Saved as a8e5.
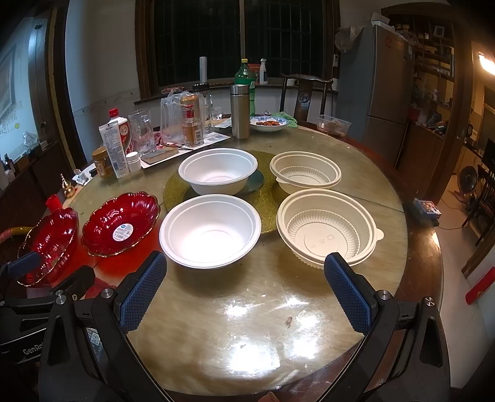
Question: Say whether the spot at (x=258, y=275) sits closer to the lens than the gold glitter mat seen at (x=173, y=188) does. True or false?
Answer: true

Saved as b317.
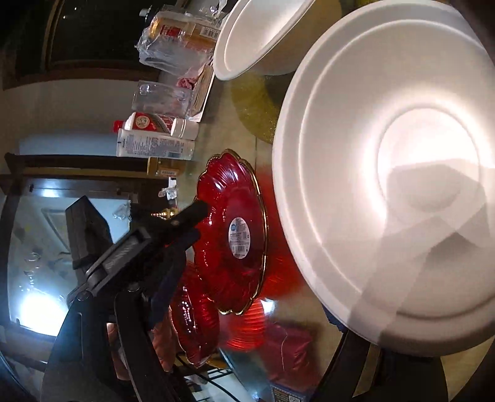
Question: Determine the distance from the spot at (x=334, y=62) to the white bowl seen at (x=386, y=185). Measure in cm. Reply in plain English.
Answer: 6.5 centimeters or so.

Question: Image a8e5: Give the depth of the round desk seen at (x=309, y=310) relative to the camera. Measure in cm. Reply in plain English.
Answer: About 21.3 centimeters from the camera.

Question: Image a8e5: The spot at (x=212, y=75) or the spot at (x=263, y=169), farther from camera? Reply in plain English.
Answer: The spot at (x=212, y=75) is farther.

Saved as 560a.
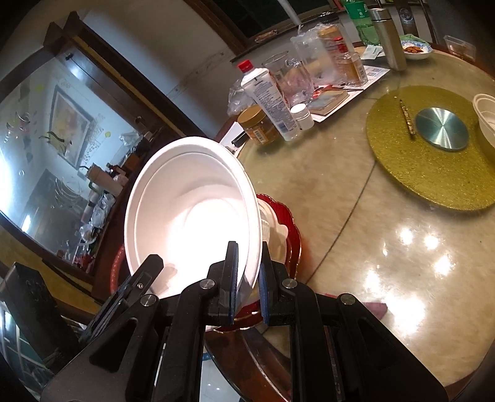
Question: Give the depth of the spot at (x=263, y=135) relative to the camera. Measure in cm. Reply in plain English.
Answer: Depth: 40.1 centimeters.

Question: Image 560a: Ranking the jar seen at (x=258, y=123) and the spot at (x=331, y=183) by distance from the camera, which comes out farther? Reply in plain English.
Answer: The jar seen at (x=258, y=123) is the more distant one.

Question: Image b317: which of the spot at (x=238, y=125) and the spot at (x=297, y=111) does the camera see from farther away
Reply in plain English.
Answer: I'd go with the spot at (x=238, y=125).

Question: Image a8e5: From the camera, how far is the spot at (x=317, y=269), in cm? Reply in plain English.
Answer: Estimated at 26.1 centimeters.

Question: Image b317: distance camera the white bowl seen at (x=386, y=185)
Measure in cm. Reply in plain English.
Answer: 7.7 centimeters or so.

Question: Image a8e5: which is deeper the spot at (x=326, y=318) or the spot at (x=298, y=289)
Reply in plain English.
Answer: The spot at (x=298, y=289), I'd say.

